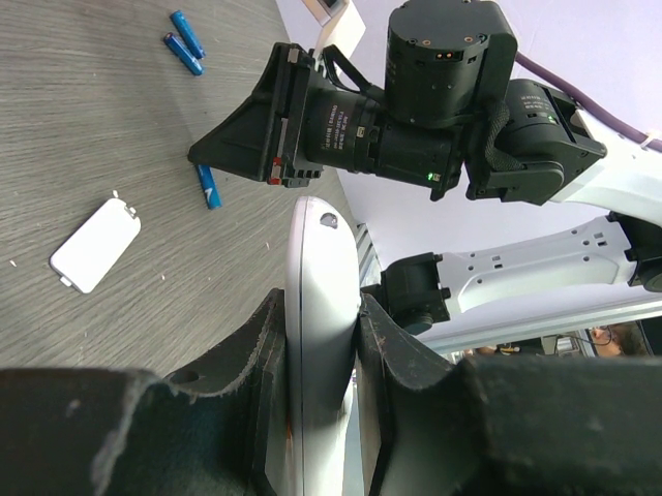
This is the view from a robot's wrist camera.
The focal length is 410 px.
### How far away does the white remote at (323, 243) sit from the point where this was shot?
104 millimetres.

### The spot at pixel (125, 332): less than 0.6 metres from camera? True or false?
True.

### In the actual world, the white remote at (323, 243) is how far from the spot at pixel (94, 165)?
208 millimetres.

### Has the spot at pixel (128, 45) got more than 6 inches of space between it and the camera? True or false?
True.

